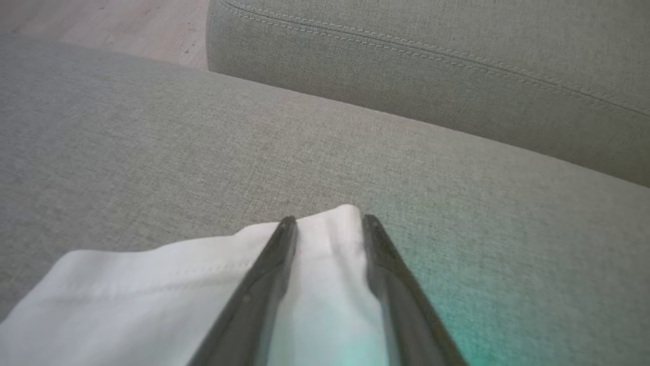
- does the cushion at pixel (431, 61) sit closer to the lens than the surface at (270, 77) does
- yes
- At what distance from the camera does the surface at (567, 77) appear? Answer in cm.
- approximately 20 cm
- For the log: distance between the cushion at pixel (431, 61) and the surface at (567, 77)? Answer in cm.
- approximately 11 cm
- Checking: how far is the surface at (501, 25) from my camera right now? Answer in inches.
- approximately 8 in
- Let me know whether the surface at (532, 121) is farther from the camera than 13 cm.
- yes
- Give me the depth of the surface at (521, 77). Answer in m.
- approximately 0.21 m
